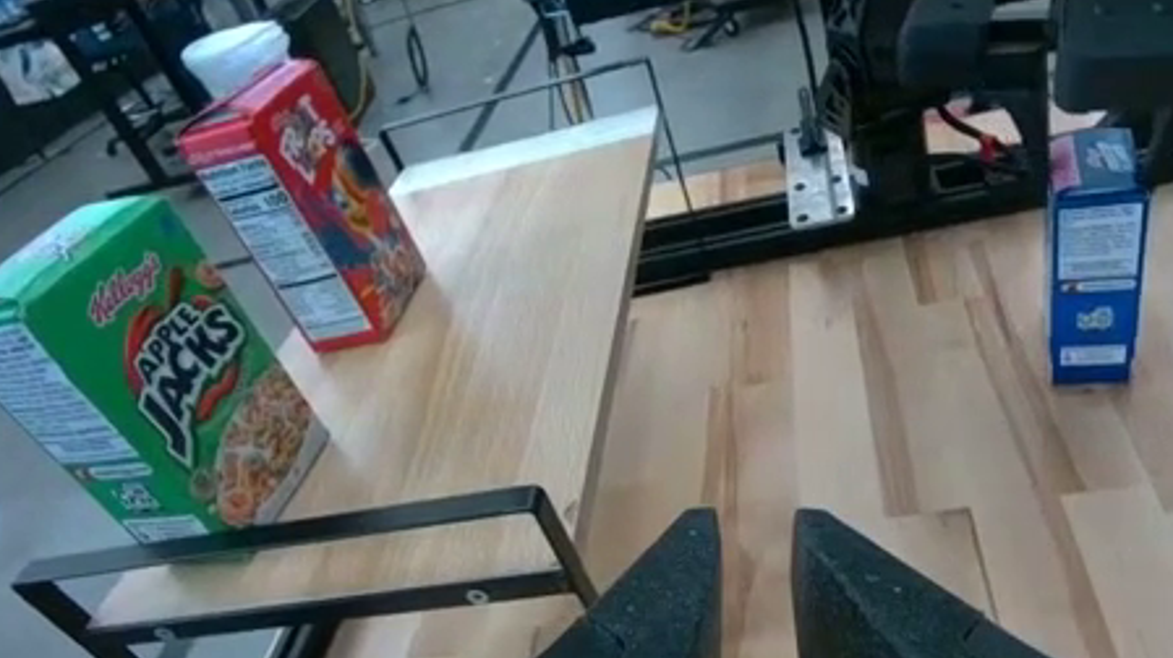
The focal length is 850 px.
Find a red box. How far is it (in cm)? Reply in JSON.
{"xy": [273, 152], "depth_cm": 36.8}
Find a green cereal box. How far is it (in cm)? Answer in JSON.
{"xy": [105, 338], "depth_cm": 27.4}
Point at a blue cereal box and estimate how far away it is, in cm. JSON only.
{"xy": [1098, 197], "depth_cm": 40.6}
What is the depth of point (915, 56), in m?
0.39
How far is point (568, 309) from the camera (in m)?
0.40
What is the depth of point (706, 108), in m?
3.16
